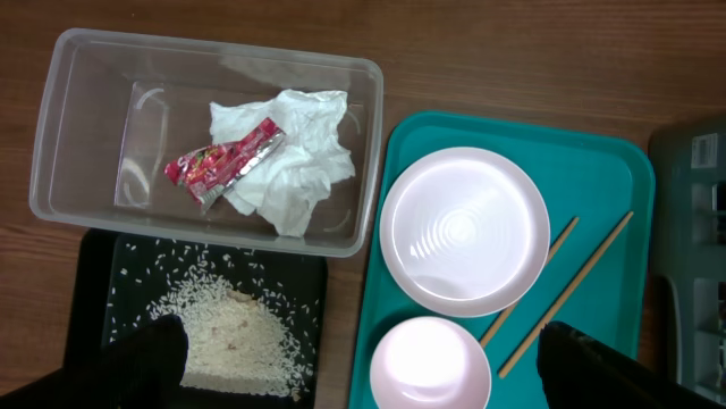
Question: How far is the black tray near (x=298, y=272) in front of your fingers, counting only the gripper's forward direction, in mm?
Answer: approx. 277 mm

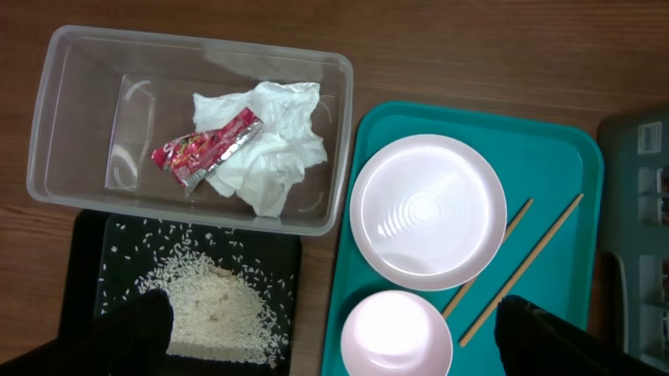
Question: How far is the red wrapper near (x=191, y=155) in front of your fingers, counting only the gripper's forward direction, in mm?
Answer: approx. 311 mm

